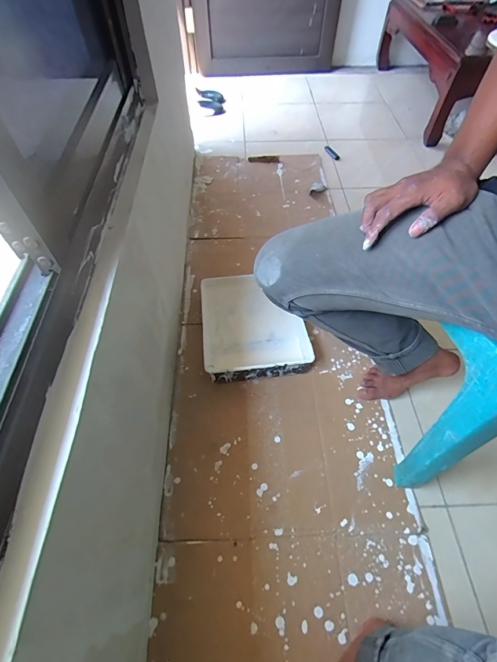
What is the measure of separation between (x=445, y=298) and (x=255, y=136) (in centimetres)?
153.4

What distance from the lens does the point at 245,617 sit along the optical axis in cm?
63.6

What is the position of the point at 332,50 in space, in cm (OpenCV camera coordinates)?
(48.9, -164.3, 197.2)

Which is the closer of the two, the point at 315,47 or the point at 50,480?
the point at 50,480

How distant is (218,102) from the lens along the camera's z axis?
5.944 ft

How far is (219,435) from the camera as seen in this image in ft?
2.73

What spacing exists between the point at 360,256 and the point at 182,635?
0.74 metres

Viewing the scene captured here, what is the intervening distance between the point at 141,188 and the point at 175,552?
0.76m

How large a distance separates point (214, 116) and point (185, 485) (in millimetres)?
1737

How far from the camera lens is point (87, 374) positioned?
1.394 feet

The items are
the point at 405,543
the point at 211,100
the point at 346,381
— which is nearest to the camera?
the point at 405,543

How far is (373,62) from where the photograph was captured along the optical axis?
2090mm

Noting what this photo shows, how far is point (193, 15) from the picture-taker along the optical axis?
1.81 metres

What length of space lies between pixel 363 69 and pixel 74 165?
2259 millimetres

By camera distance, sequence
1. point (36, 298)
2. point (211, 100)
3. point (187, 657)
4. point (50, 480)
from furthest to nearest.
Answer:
point (211, 100) > point (187, 657) > point (36, 298) > point (50, 480)

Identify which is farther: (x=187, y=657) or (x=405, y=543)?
(x=405, y=543)

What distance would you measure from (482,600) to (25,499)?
0.81 m

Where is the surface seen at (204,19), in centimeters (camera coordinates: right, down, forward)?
(-24.0, -168.7, 182.5)

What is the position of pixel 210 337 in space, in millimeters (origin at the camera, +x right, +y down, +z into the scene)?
(-107, 17, 955)

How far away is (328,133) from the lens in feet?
5.66

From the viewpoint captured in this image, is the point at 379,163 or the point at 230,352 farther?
the point at 379,163

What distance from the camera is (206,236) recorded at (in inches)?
48.97

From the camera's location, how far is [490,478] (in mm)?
758
